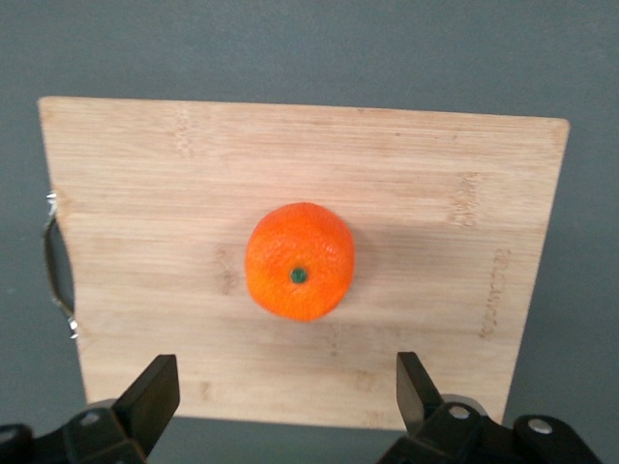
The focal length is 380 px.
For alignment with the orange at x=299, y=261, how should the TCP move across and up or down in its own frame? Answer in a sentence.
In the tool frame, pointing the fingers straight at the orange at x=299, y=261 calls for a shift of 0.003 m right and 0.045 m up.

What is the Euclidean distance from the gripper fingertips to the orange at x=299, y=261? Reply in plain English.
Straight-line range from the fingertips to the orange at x=299, y=261: 0.060 m.

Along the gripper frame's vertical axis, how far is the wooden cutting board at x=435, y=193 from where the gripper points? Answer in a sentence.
The up/down move of the end effector in its own frame that lines it up with the wooden cutting board at x=435, y=193 is 0.082 m up.

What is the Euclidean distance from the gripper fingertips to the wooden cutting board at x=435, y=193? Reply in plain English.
Straight-line range from the fingertips to the wooden cutting board at x=435, y=193: 0.147 m.

